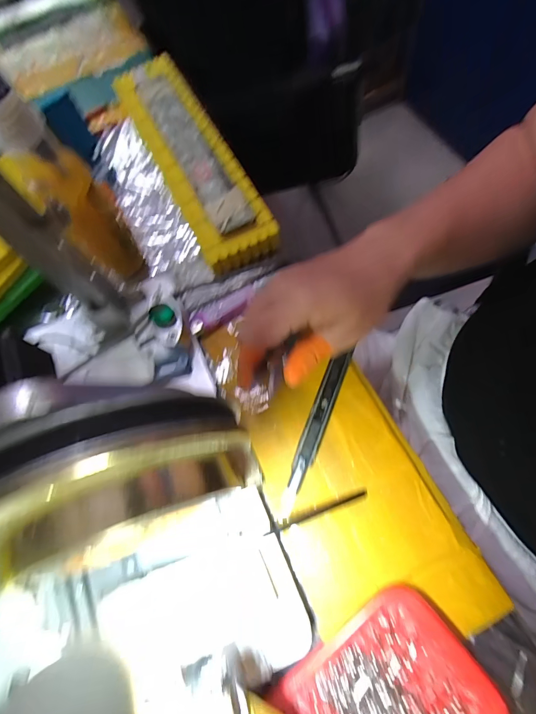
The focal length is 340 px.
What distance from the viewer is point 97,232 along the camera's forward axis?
0.337 m

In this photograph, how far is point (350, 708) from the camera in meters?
0.209

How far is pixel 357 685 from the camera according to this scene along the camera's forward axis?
21.4 centimetres

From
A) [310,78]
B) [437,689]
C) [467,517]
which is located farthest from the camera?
[310,78]

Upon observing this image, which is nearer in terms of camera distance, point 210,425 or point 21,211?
point 210,425

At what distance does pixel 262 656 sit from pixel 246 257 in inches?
13.77

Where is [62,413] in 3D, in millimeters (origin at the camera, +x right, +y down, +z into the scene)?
(-64, 19, 106)

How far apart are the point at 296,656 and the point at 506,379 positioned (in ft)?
1.194

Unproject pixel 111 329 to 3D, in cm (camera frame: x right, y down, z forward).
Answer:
(-14.7, -2.3, 32.6)

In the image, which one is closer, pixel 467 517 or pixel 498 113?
pixel 467 517

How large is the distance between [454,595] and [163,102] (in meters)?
0.595

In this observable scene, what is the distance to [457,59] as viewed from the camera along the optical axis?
105.6 cm

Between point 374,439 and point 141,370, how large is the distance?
0.215m

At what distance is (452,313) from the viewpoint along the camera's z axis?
45.6cm

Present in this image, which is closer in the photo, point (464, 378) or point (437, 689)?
point (437, 689)

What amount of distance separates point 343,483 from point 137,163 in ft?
1.540

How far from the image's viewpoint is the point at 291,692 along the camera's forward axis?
0.694ft

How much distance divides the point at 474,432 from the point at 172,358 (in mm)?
359

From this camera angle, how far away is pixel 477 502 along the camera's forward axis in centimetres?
30.1

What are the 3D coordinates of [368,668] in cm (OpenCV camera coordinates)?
(7.2, 22.4, 21.8)

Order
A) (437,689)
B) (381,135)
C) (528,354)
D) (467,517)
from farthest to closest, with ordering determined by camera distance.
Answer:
1. (381,135)
2. (528,354)
3. (467,517)
4. (437,689)

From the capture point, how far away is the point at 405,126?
3.822 feet

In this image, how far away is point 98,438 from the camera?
0.104m
